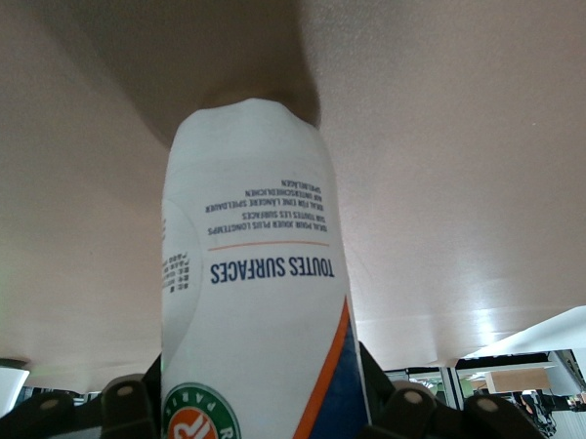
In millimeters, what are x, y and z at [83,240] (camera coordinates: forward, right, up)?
(260, -145, -15)

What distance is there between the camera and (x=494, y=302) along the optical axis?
51.0 centimetres

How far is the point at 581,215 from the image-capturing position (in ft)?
0.92

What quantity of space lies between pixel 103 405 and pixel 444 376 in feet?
4.62

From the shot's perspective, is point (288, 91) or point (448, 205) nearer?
point (288, 91)

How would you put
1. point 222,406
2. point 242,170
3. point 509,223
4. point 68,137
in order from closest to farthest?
point 222,406, point 242,170, point 68,137, point 509,223

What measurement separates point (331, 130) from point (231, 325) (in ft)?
0.36

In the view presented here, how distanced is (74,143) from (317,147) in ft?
0.38

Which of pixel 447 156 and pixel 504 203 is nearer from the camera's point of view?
pixel 447 156

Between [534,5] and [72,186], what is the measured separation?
22.2 centimetres

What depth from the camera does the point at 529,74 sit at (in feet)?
0.51

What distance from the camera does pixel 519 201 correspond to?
0.25 meters

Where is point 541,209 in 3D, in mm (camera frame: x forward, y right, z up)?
(266, 176, 7)

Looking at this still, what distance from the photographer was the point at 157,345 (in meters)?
0.61

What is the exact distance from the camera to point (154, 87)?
0.15 metres

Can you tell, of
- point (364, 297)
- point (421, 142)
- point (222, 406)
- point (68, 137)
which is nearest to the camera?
point (222, 406)

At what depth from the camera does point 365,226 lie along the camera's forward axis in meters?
0.27

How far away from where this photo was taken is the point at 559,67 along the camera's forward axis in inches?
6.05

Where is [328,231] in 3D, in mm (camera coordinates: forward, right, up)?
(125, 12, -4)

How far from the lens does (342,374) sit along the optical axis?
0.353 feet

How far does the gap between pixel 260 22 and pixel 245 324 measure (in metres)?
0.10

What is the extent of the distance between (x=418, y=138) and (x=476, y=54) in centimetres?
4.9

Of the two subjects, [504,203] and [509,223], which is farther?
[509,223]
